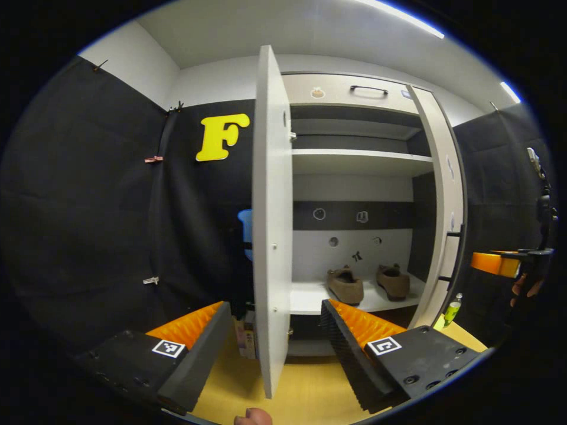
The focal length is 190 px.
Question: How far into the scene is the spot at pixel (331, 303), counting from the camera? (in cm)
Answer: I'd estimate 13.6 centimeters.

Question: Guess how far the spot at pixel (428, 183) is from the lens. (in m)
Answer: Approximately 0.518 meters.

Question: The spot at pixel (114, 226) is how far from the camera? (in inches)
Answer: 22.9 inches.

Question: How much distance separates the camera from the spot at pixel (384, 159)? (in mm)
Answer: I'd say 459 millimeters.

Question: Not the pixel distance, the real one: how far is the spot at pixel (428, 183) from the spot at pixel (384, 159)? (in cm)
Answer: My estimate is 24.5 centimeters.

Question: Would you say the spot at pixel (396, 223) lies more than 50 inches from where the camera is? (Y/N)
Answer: N.

